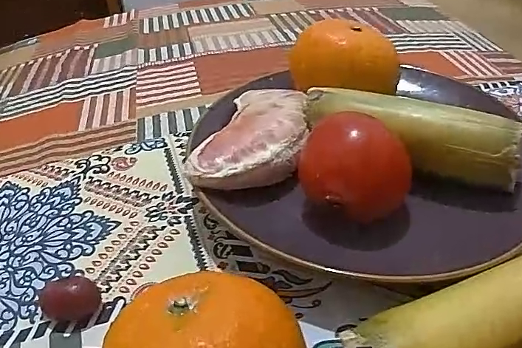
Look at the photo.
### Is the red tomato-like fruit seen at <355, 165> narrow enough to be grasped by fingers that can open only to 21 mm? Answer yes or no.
no

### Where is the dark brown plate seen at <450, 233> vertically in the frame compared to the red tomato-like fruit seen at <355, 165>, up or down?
down

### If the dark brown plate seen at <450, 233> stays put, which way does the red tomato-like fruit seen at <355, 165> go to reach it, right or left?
right

